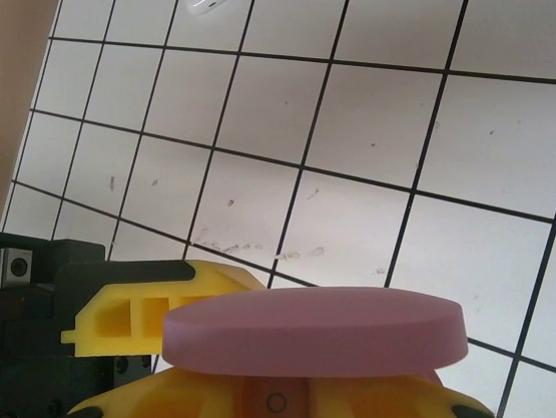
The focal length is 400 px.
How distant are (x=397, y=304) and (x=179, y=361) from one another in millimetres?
41

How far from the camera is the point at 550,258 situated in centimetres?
28.3

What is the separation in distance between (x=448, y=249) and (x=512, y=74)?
0.463 feet

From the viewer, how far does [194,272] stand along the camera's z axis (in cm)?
10.9

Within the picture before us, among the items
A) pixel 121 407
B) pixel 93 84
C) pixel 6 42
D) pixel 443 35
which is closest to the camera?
pixel 121 407

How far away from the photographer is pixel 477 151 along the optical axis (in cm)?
31.0

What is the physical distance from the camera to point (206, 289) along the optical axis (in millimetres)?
109

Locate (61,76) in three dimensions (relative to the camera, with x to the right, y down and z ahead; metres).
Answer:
(-0.284, -0.173, 0.511)

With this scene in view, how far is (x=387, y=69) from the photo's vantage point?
13.57 inches

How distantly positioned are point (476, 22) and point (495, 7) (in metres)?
0.02

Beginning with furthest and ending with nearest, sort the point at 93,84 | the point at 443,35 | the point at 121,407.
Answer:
the point at 93,84, the point at 443,35, the point at 121,407

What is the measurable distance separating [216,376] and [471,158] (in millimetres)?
296

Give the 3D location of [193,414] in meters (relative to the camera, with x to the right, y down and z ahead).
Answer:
(-0.015, 0.036, 0.068)

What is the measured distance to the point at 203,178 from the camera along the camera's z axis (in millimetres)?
405

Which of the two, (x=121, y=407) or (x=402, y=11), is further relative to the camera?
(x=402, y=11)

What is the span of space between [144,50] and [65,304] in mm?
420

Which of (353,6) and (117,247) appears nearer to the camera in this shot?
(353,6)

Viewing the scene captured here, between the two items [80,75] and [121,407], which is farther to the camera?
[80,75]

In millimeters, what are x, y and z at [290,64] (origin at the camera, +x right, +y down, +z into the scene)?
(11, -138, 382)

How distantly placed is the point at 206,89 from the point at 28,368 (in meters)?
0.35

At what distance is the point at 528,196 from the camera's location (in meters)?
0.29

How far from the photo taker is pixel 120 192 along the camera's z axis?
0.45 metres

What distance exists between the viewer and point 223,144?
401 millimetres
